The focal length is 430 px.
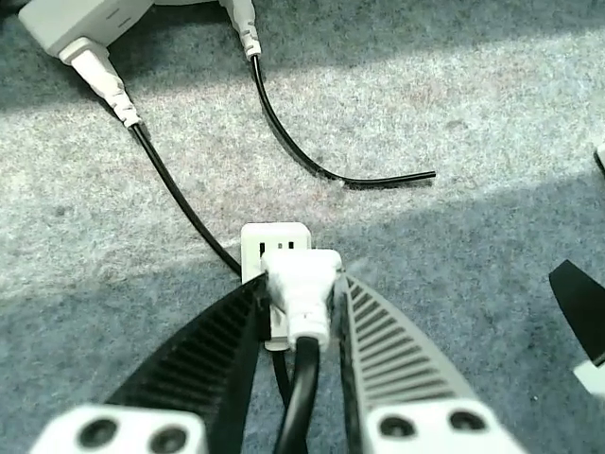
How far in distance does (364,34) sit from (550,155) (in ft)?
0.435

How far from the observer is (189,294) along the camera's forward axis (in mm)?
198

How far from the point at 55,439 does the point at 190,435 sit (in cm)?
2.1

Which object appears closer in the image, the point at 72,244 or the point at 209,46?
the point at 72,244

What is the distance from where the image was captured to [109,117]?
7.91 inches

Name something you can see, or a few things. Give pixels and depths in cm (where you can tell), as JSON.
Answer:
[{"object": "small white outlet socket", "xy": [275, 243]}, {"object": "grey carpet", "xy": [492, 114], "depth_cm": 25.2}, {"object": "white two-prong plug", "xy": [302, 269], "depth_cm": 13.3}, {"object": "seated plug", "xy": [95, 69], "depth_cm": 18.2}]

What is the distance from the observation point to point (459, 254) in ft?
0.766

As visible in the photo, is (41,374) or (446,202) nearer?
(41,374)

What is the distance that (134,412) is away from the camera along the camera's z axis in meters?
0.075

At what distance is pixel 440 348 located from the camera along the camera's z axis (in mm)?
224

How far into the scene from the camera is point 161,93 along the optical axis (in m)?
0.208

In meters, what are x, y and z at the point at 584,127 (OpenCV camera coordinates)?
(0.175, -0.063, 0.267)

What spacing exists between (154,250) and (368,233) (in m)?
0.106

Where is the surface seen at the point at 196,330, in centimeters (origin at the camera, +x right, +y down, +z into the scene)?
(-2.6, 2.5, 10.3)

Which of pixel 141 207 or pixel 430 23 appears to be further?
pixel 430 23

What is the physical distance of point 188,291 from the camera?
0.649 feet

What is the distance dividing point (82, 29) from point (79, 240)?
0.288 ft

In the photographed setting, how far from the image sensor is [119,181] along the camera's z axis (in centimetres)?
19.7
